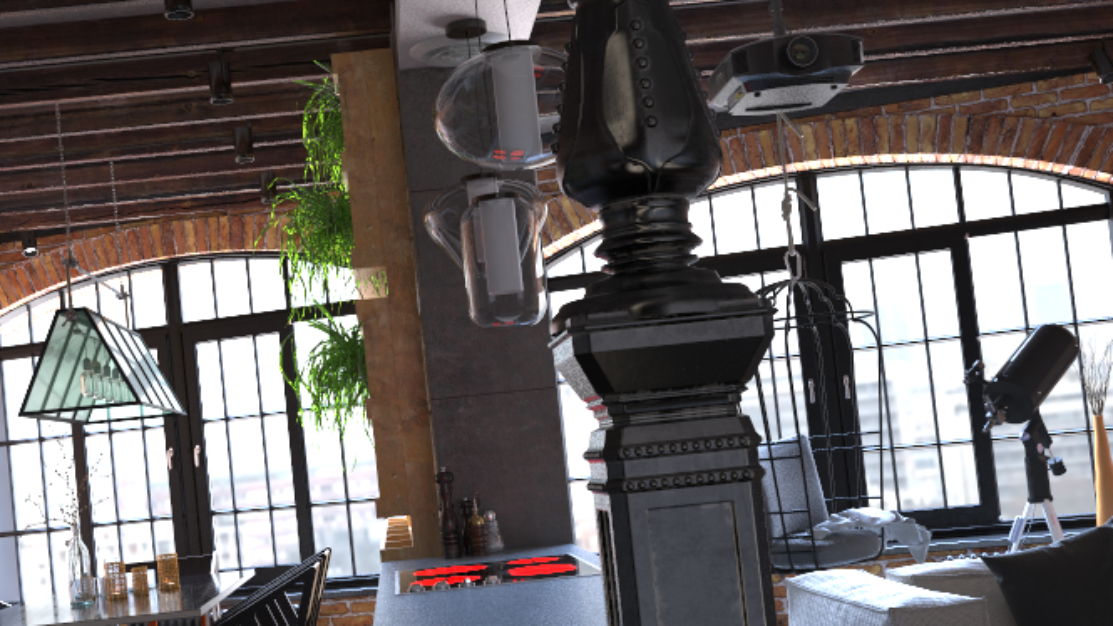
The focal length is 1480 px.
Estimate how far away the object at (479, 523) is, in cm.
459.8
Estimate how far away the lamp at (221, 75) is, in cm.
540.4
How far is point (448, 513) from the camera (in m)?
4.558
